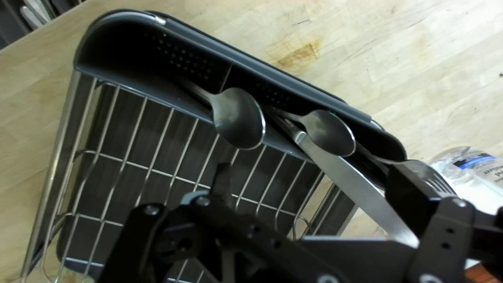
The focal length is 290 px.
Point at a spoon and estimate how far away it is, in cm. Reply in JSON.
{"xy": [238, 115], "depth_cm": 21.1}
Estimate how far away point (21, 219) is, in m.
0.409
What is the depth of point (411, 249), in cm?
9.0
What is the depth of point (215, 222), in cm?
10.0
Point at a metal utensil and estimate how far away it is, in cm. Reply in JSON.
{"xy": [329, 132], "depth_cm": 23.8}
